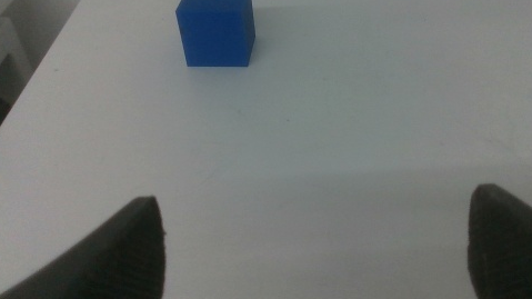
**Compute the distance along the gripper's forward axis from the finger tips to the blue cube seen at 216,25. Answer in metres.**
roughly 0.265m

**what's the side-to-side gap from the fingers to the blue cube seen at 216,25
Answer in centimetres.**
left: 6.8cm

